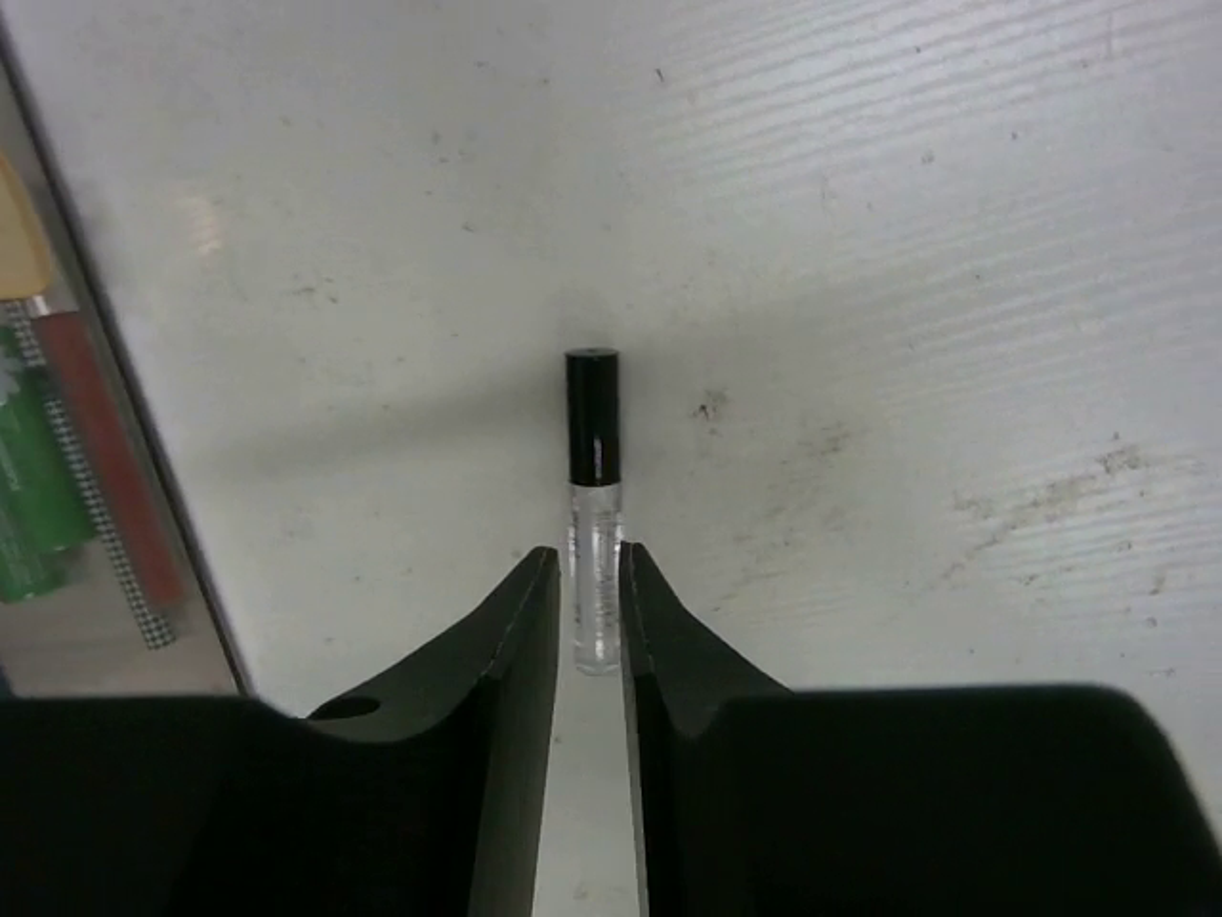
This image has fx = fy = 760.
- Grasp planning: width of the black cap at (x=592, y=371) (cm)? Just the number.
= 1.3
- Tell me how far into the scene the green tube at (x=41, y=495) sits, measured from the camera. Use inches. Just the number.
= 8.9
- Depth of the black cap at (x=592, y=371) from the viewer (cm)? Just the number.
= 18.9
